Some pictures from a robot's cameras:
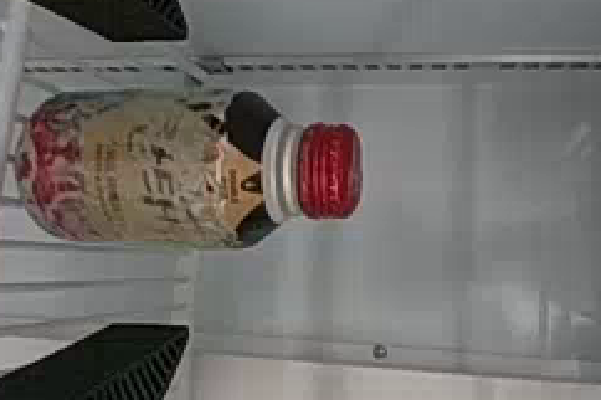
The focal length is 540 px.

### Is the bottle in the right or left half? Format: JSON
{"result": "left"}

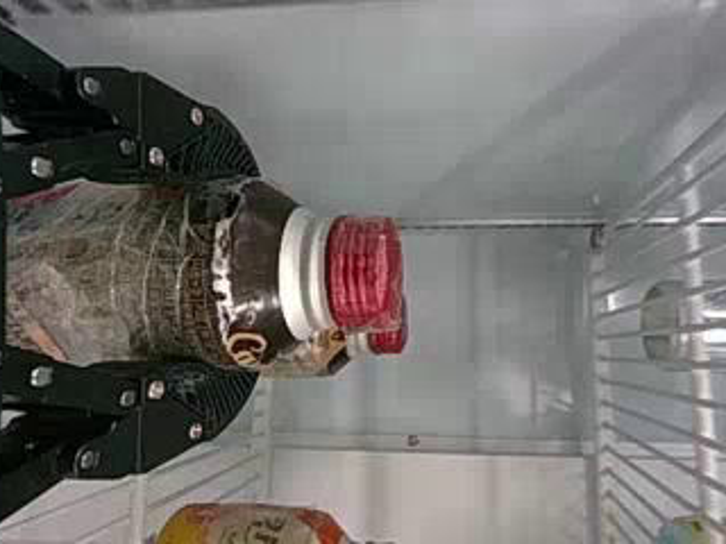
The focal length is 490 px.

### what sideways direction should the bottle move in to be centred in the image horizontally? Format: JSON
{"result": "right"}

